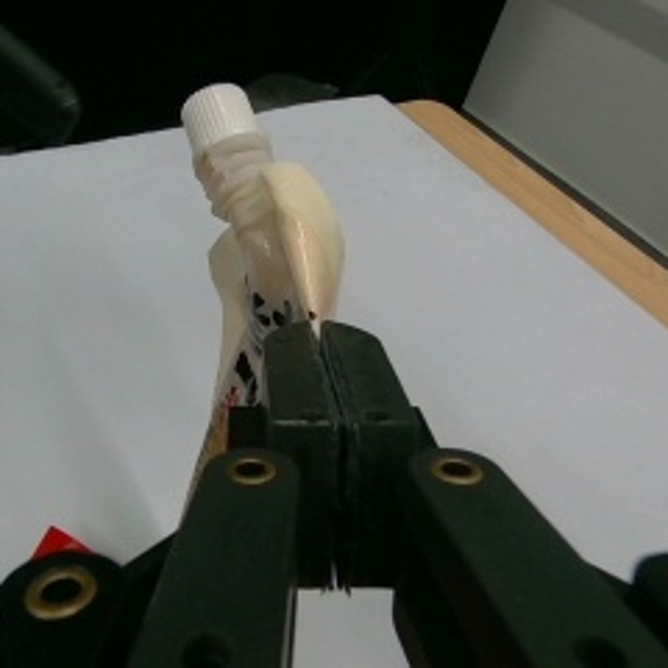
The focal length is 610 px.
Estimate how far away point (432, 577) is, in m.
0.065
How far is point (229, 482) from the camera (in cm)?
6.6
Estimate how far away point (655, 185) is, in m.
1.339
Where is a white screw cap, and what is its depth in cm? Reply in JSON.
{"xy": [218, 107], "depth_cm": 12.0}
